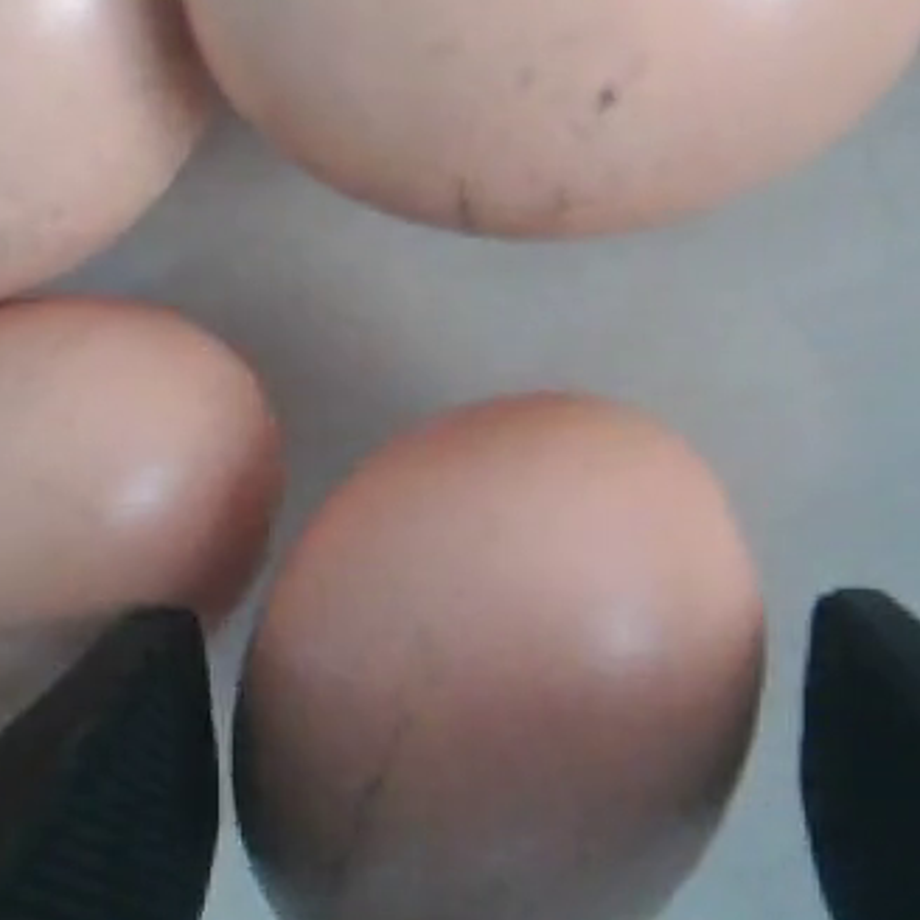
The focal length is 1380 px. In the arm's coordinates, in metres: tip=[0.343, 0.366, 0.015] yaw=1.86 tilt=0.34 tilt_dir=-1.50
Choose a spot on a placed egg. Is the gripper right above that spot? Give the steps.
Placed egg: at (503, 694)
Spot straight below the gripper: (506, 708)
Error right in the picture ≈ 0.005 m
Error up in the picture ≈ 0.013 m
Picture right, in the arm's axes = (cos(yaw), sin(yaw)) = (cos(1.86), sin(1.86)) = (-0.285, 0.958)
Picture up, in the arm's axes = (-sin(yaw), cos(yaw)) = (-0.958, -0.285)
Move = error right × picture right + error up × picture up = 0.005 × (-0.285, 0.958) + 0.013 × (-0.958, -0.285) = (-0.014, 0.001) m
Target = tip + move = (0.343, 0.366) + (-0.014, 0.001) = (0.329, 0.367) m
Distance to move = √((-0.014)² + 0.001²) = 0.014 m
Lined up (within 0.02 m)? 0.014 < 0.02, so yes
